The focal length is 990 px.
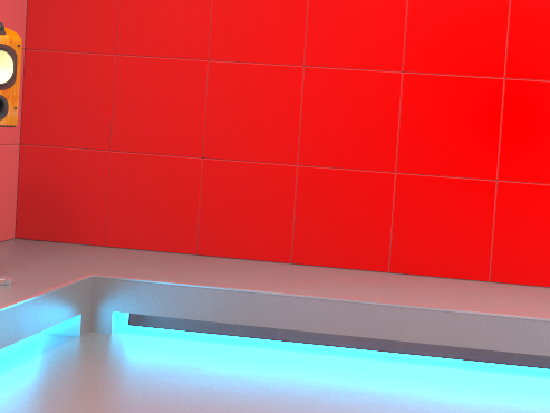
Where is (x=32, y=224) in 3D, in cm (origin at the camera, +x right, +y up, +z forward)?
(-127, -9, 536)

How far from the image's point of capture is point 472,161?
4785 mm

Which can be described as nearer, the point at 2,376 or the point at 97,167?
the point at 2,376

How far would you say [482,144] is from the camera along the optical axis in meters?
4.77

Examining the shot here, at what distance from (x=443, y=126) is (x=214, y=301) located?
4.70ft

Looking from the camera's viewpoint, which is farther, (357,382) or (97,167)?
(97,167)

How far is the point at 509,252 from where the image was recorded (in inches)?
188

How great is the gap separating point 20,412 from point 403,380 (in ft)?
4.76

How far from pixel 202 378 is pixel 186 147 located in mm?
1636

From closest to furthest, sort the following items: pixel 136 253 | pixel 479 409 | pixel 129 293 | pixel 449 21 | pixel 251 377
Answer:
pixel 479 409 → pixel 251 377 → pixel 129 293 → pixel 449 21 → pixel 136 253

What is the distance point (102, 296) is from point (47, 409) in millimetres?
1099

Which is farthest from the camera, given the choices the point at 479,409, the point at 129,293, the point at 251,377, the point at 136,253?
the point at 136,253

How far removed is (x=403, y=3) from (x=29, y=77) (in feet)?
6.57

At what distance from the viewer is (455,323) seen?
160 inches

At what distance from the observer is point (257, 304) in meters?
4.27

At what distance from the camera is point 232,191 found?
16.7 feet

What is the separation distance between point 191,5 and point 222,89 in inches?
18.2

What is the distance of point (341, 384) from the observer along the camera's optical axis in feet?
12.5

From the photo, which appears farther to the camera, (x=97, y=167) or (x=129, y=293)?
(x=97, y=167)

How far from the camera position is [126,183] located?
522cm

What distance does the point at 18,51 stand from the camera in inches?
159

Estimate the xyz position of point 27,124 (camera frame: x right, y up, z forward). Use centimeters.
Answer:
(-130, 44, 532)

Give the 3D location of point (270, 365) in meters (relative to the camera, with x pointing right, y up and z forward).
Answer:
(-0.02, -0.64, 4.04)
